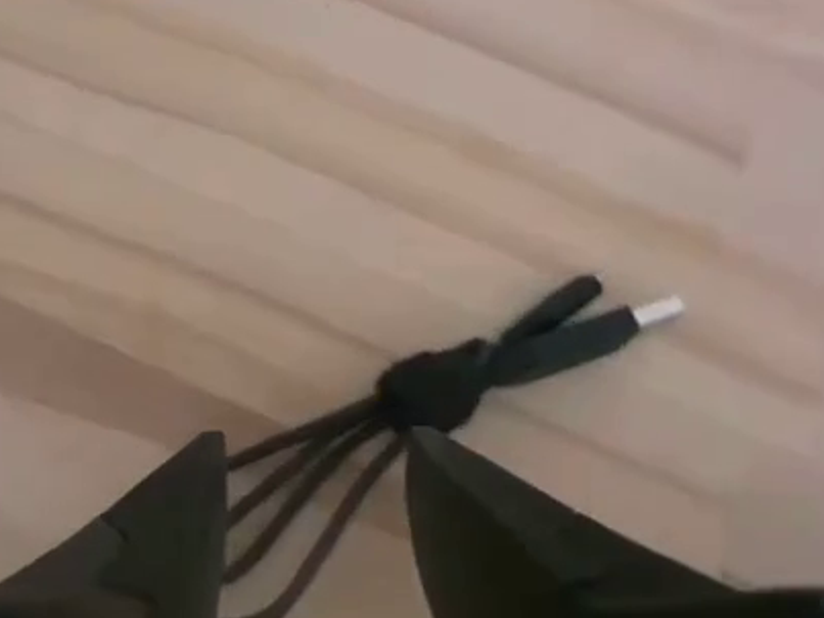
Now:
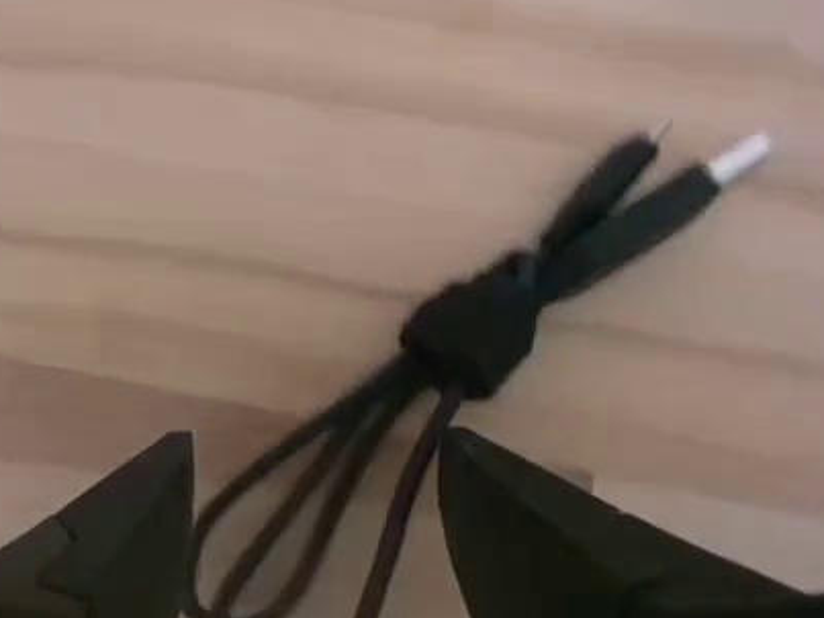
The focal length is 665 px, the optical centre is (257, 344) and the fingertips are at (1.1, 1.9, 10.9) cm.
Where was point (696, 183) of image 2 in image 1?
[623, 321]
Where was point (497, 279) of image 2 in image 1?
[460, 357]
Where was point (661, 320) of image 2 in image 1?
[579, 420]
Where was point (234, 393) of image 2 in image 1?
[236, 397]
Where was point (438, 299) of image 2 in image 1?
[411, 361]
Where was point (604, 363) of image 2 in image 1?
[527, 442]
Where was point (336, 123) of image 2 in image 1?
[359, 206]
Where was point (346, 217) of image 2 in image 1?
[353, 280]
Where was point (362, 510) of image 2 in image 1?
[315, 511]
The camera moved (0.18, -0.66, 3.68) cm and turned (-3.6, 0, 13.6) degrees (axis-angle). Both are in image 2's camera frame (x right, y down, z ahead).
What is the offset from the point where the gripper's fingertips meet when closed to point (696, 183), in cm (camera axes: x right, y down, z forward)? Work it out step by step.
In image 1: (623, 321)
Lens distortion: small
With the camera's turn undone = (623, 321) rotated by (3.6, 0, -13.6) degrees = (605, 193)
Parallax in x = 605 - 696 = -91 px
Pixels from centre = 605 - 257 = 348 px
Depth = (focal length * move right - pixels from centre * move ahead) / parallax = (665 * 0.18 - 348 * 3.68) / (-91) = (119.7 - 1280.64) / (-91) = -1160.94 / (-91) = 12.8 cm
Right of the camera = (x - centre x) * depth / focal length = (696 - 257) * 12.8 / 665 = 8.4 cm
Down from the camera = (y - centre y) * depth / focal length = (183 - 344) * 12.8 / 665 = -3.1 cm
From the fingertips = (right, down, depth) - fingertips = (8.4, -3.1, 12.8) - (1.1, 1.9, 10.9) = (7.3, -5.0, 1.9) cm
Is that point where the fingertips would close? no
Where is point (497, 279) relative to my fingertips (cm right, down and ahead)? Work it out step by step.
In image 1: (460, 357)
Lens distortion: small
With the camera's turn undone = (460, 357) rotated by (3.6, 0, -13.6) degrees = (453, 267)
Parallax in x = 453 - 497 = -44 px
Pixels from centre = 453 - 257 = 196 px
Depth = (focal length * move right - pixels from centre * move ahead) / parallax = (665 * 0.18 - 196 * 3.68) / (-44) = (119.7 - 721.28) / (-44) = -601.58 / (-44) = 13.7 cm
Right of the camera = (x - centre x) * depth / focal length = (497 - 257) * 13.7 / 665 = 4.9 cm
Down from the camera = (y - centre y) * depth / focal length = (279 - 344) * 13.7 / 665 = -1.3 cm
From the fingertips = (right, down, depth) - fingertips = (4.9, -1.3, 13.7) - (1.1, 1.9, 10.9) = (3.8, -3.2, 2.8) cm
Is that point where the fingertips would close? no
